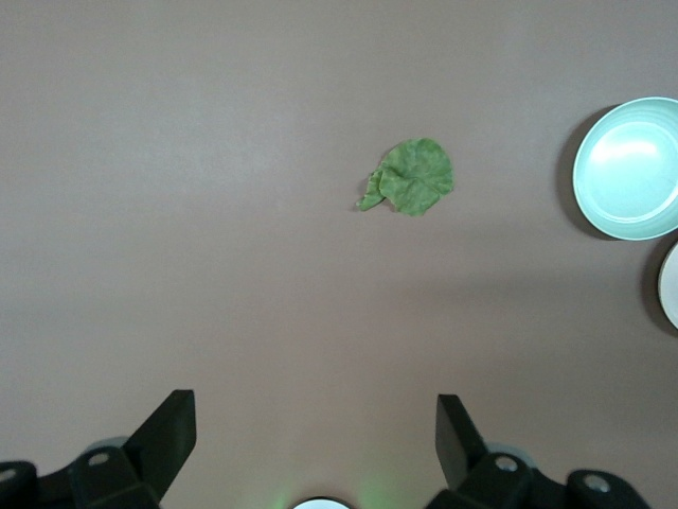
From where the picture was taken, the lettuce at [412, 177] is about 60.2 cm away.
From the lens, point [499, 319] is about 65.0 cm away.
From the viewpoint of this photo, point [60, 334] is 67.3 cm away.
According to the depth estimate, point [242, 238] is 63.6 cm from the camera.
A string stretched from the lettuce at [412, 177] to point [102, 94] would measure 47.3 cm.
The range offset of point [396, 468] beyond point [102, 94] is 10.2 cm.
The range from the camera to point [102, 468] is 10.3 cm.
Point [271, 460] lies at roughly 70.7 cm from the camera.
